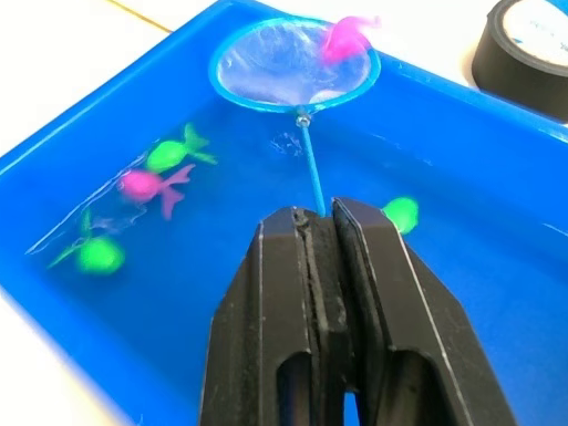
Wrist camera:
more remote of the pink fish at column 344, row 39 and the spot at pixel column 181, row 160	The spot at pixel column 181, row 160.
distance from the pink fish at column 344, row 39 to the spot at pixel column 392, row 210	0.086 m.
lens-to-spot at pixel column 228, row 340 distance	0.060 m.
